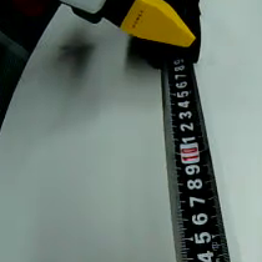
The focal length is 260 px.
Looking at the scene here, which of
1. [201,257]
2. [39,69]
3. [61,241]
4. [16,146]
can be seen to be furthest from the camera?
[39,69]

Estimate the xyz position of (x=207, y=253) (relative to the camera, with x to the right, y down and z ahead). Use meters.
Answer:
(0.033, 0.055, 0.105)

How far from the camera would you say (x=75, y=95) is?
9.03 inches

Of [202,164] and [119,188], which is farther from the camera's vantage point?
[119,188]

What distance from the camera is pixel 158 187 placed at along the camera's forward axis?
0.15m

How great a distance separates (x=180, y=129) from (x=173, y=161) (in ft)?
0.07

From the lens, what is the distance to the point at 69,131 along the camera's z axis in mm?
207

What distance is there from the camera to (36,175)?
19.5cm

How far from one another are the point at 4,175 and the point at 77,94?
9.2cm

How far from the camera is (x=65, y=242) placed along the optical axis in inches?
6.12

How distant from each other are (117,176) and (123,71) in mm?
97

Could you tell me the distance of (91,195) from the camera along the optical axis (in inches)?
6.58

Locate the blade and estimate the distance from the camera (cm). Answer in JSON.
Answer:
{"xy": [195, 190], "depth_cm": 12.7}

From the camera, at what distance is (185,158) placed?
0.14m

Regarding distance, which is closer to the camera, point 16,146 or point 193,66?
point 193,66

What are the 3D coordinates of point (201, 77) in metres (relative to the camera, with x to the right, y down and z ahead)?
(0.050, -0.041, 0.193)

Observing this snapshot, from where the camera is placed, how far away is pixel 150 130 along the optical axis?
0.18 metres

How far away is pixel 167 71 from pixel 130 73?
0.125ft
